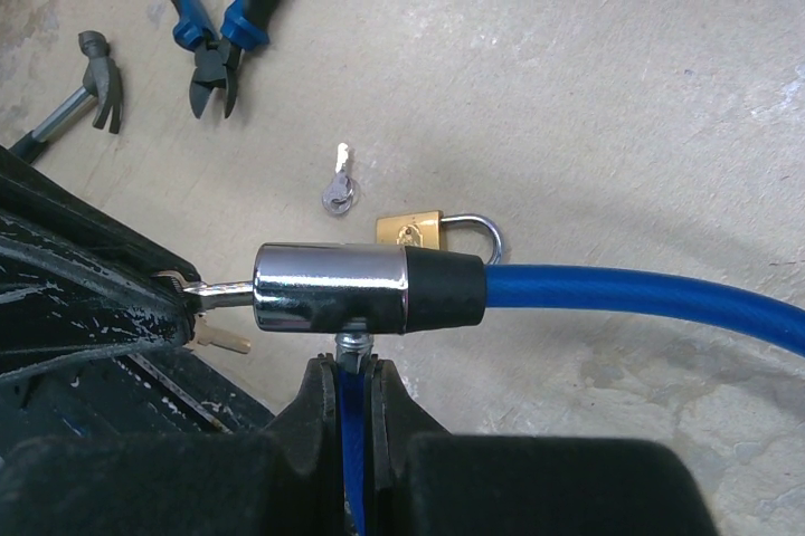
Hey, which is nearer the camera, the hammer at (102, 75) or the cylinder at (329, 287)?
the cylinder
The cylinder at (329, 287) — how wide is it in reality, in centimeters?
2.3 cm
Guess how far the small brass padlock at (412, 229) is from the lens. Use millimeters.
221 mm
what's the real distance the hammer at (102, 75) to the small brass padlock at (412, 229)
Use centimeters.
23.3 cm
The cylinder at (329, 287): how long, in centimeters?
3.8 cm
